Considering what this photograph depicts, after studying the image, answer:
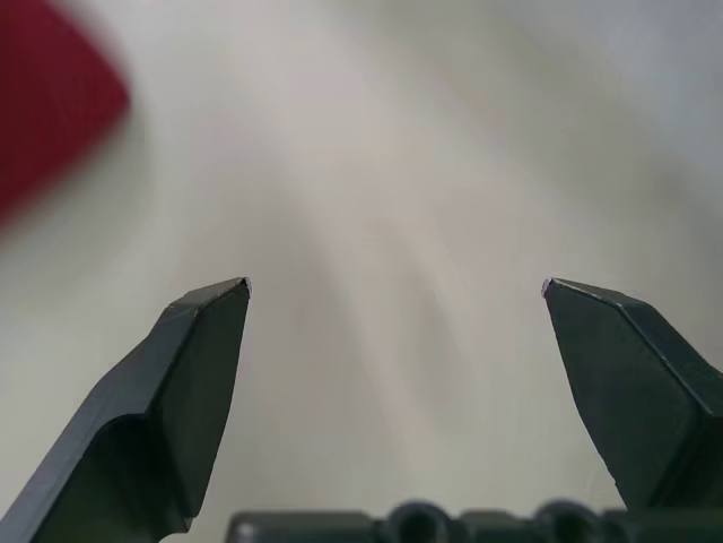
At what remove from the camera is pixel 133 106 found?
0.225 metres

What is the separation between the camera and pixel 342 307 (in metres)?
0.196

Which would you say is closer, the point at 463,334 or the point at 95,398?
the point at 95,398

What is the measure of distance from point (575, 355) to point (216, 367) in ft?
0.227

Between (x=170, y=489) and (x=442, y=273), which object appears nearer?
(x=170, y=489)

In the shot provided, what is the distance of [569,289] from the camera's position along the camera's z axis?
92 mm

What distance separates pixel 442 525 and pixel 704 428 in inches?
1.48

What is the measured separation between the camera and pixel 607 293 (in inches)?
3.33

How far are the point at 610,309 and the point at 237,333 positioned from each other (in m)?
0.071

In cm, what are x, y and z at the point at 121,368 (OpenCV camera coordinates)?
(-3.5, 1.4, 6.3)

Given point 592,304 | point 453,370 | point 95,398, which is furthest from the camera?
point 453,370

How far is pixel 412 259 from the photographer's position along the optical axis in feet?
0.704

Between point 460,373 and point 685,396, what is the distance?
0.129 m

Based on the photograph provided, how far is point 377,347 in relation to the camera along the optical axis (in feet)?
0.623

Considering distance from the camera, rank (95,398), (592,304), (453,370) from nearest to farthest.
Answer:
(95,398) → (592,304) → (453,370)

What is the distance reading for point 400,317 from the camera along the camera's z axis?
199mm

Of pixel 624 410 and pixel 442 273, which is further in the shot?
pixel 442 273

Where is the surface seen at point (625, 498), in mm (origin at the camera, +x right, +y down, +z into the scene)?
(42, 36, 70)

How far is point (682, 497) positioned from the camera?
6.2 centimetres

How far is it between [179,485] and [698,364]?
79 mm

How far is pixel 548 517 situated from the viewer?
53 mm

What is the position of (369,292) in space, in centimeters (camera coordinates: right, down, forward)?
(0.4, 0.9, 20.3)

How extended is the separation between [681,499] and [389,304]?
14.4 centimetres
